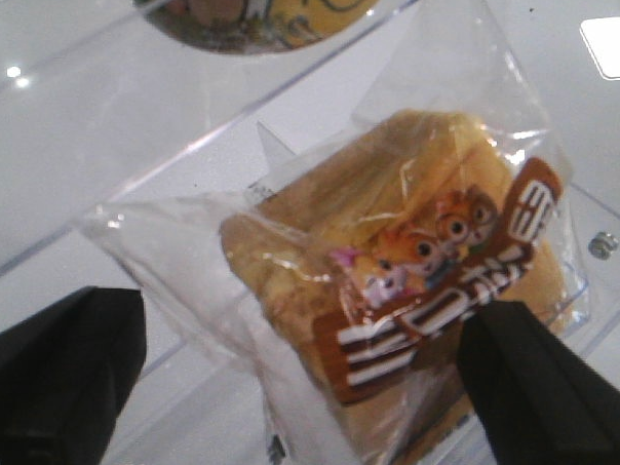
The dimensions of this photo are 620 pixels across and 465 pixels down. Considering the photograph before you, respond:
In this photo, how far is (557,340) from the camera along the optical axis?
0.093 metres

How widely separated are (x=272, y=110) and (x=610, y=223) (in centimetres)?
22.8

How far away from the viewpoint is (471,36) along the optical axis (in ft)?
1.267

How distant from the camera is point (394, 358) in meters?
0.101

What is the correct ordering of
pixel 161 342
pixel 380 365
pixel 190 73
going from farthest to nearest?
pixel 190 73, pixel 161 342, pixel 380 365

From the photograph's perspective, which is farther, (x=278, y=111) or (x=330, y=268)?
(x=278, y=111)

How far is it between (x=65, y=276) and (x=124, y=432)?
104 mm

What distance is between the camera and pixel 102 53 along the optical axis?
403 mm

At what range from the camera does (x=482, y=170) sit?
117mm

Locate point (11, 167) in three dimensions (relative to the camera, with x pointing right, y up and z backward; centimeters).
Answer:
(-20.7, 4.5, -35.1)

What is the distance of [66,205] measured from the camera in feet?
1.094

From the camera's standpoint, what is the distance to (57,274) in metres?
0.307

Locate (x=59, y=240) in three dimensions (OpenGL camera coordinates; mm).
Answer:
(-158, -5, -320)

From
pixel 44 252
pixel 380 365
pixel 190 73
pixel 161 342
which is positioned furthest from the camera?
pixel 190 73

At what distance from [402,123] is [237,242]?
5.6 centimetres

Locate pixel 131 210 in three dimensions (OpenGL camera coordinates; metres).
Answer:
(-0.113, 0.014, -0.321)

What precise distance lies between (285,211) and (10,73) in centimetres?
37.4

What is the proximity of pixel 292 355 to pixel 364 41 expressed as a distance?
323 mm

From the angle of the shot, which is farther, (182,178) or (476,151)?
(182,178)

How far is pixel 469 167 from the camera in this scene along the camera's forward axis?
0.386 feet

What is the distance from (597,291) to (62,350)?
28.0cm

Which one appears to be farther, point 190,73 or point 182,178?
point 190,73

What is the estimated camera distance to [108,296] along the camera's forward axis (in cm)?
10.2
